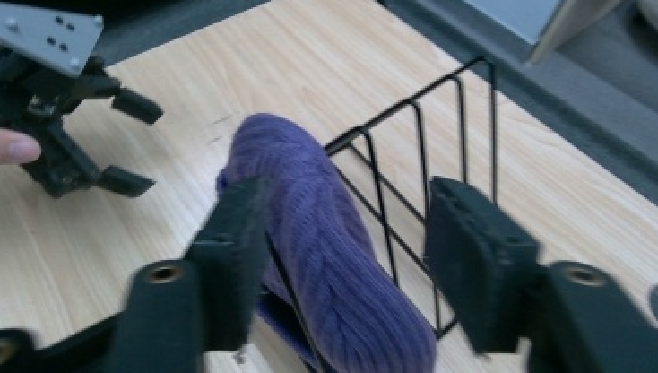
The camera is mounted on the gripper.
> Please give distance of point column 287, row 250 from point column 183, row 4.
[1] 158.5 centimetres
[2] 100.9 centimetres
1
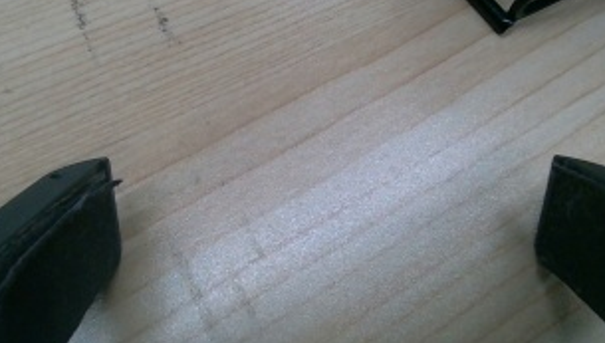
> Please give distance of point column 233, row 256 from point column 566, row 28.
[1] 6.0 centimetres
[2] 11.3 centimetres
2
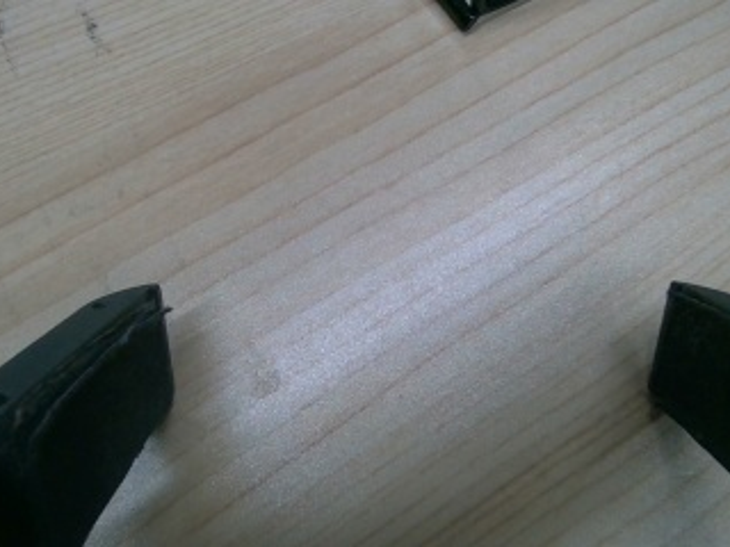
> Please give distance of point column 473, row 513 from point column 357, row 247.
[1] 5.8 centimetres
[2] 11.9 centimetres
1
